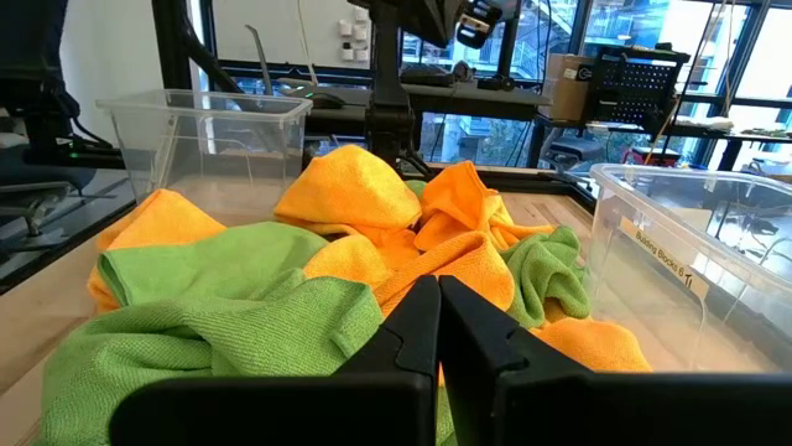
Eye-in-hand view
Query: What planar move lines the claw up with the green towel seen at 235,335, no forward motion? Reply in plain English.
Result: Getting the TCP in line with the green towel seen at 235,335 takes 8.9 centimeters left and 5.9 centimeters down.
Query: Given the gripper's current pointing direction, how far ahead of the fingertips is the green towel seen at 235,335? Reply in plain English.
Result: The along-axis distance from the fingertips to the green towel seen at 235,335 works out to 6.1 centimeters.
